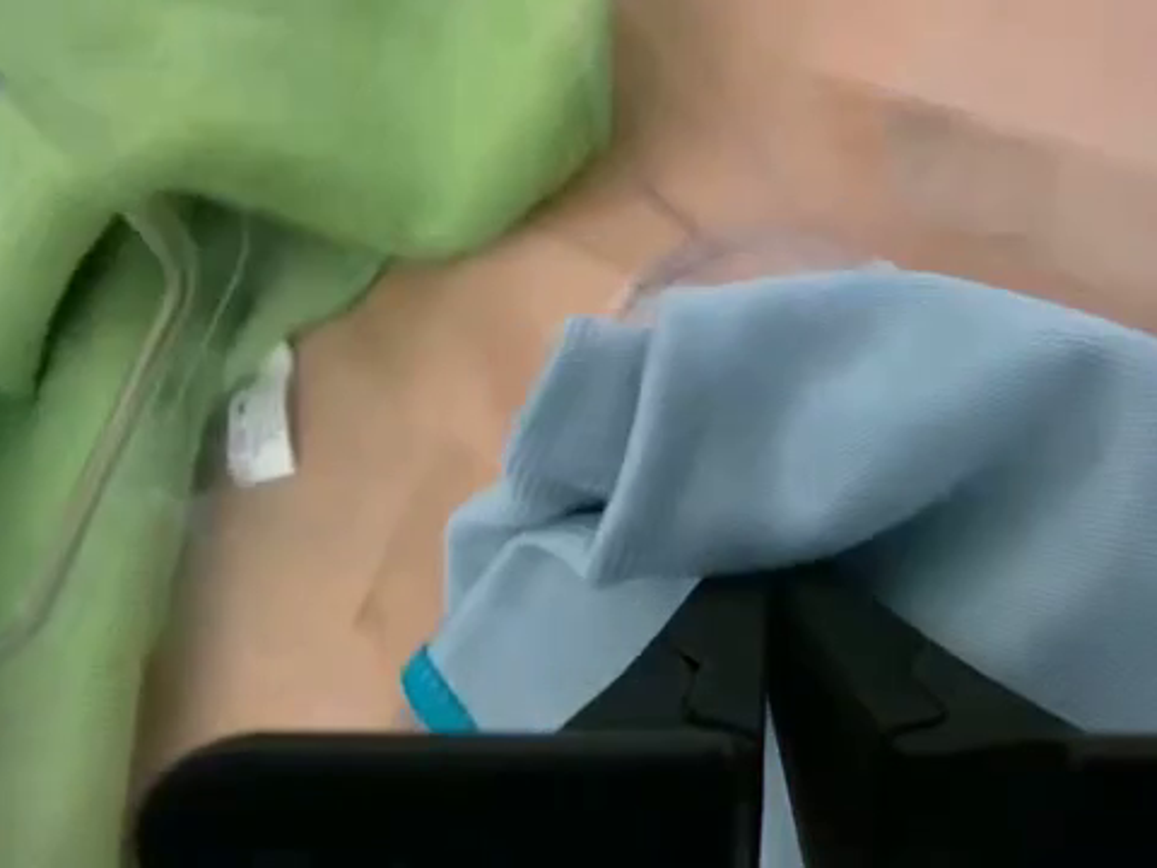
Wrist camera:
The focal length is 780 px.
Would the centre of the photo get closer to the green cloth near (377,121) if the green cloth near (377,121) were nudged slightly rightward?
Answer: yes
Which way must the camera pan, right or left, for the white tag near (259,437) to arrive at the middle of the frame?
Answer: left
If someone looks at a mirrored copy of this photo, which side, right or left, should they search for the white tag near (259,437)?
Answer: right
